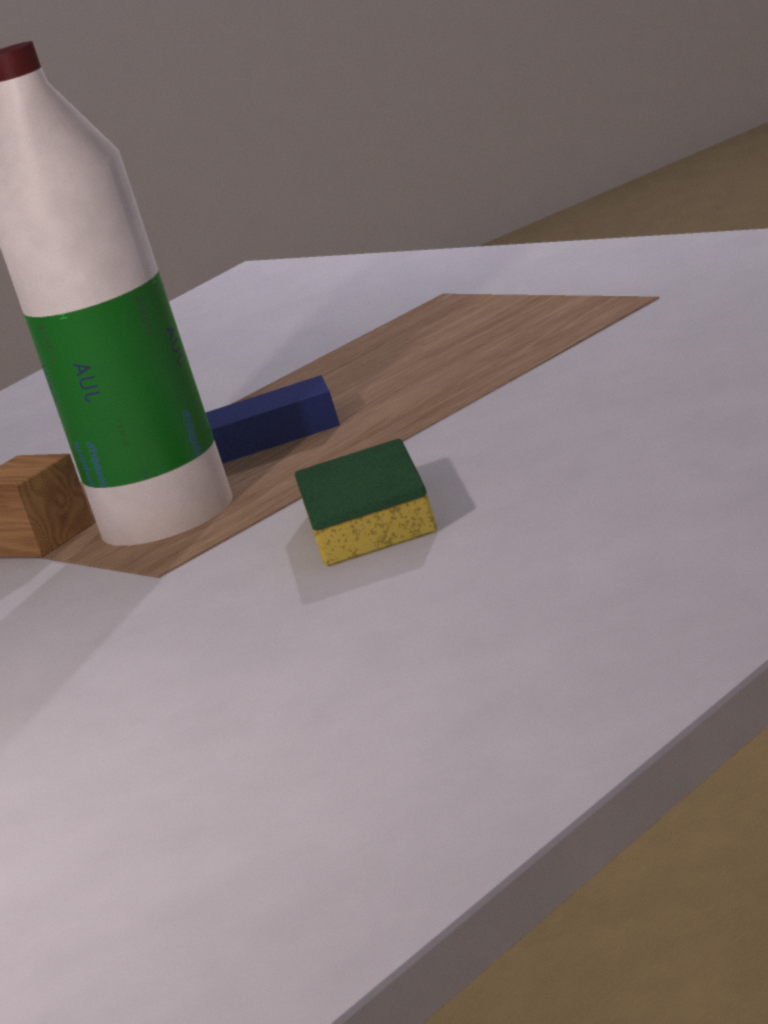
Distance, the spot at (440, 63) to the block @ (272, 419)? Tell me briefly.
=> It comes to 3.13m.
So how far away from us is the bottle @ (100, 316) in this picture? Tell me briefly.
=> 1.56m or so.
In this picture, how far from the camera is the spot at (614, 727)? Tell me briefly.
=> It's roughly 1.17m from the lens.
